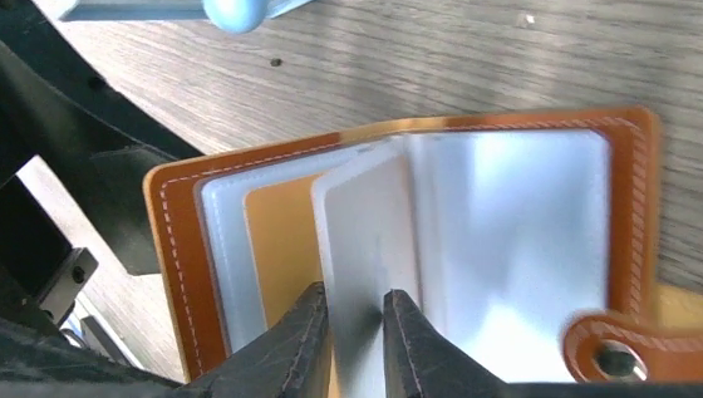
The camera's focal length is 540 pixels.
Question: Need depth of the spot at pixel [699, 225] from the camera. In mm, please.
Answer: 117

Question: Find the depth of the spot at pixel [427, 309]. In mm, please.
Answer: 168

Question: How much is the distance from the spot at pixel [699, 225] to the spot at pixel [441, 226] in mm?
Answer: 67

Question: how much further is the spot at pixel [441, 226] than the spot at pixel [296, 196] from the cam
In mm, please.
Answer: 25

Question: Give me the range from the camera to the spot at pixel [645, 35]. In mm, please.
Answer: 119

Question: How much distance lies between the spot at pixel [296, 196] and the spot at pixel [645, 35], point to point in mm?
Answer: 87

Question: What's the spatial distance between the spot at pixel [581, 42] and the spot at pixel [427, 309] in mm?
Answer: 87

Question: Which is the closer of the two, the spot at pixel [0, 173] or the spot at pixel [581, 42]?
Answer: spot at pixel [581, 42]

